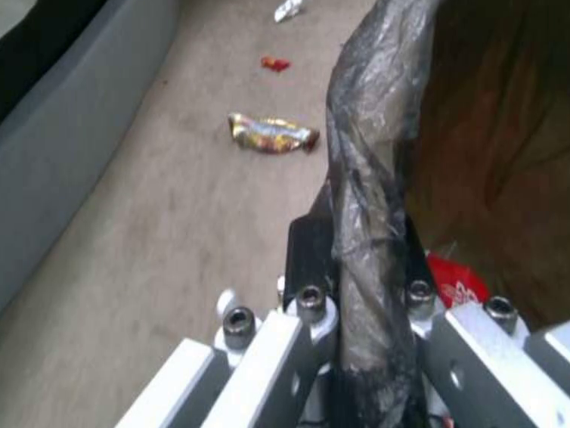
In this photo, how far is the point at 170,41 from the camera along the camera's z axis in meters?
1.114

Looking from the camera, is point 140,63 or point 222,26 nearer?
point 140,63

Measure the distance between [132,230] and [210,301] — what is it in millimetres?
227

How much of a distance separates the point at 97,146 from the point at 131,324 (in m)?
0.346

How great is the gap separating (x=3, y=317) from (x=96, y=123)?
330 mm

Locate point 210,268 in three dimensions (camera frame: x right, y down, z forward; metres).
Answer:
(-0.136, 0.075, 0.693)

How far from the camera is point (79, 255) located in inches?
29.36

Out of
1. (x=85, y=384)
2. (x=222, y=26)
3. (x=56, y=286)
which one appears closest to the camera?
(x=85, y=384)

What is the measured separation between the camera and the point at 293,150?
833 mm

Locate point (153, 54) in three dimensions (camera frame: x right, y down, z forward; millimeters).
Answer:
(-359, -328, 1022)

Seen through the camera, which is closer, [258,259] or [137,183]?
[258,259]

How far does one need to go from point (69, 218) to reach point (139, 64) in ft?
1.146

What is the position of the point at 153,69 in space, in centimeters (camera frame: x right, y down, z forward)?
(-36.0, -29.9, 102.7)

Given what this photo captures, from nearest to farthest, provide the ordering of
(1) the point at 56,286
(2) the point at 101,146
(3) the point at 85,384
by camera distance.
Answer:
(3) the point at 85,384 < (1) the point at 56,286 < (2) the point at 101,146

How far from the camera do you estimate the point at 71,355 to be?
627 millimetres

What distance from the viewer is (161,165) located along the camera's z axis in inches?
33.78

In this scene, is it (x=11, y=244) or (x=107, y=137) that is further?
(x=107, y=137)

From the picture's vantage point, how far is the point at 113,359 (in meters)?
0.621

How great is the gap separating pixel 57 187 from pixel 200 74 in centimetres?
44.3

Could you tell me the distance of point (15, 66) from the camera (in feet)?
2.141

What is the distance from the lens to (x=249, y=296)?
65.3cm

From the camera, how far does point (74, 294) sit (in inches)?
27.47

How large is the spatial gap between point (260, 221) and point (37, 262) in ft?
1.374
